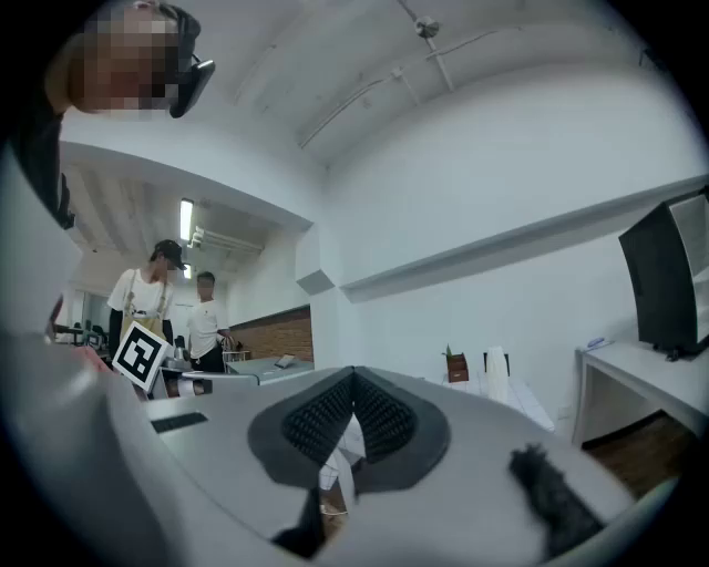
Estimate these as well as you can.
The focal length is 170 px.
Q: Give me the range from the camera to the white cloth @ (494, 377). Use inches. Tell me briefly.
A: The z-distance from the camera to the white cloth @ (494, 377) is 16.1 in.
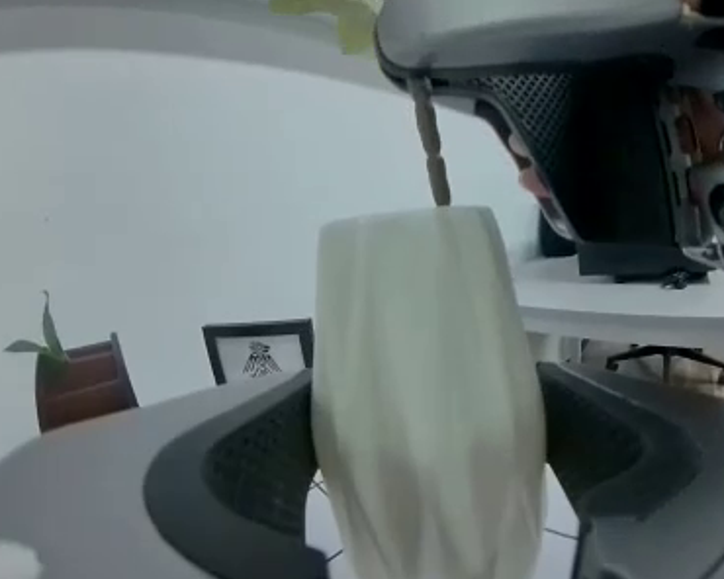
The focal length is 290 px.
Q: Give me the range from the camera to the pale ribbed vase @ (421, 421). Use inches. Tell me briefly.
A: The z-distance from the camera to the pale ribbed vase @ (421, 421) is 2.6 in.
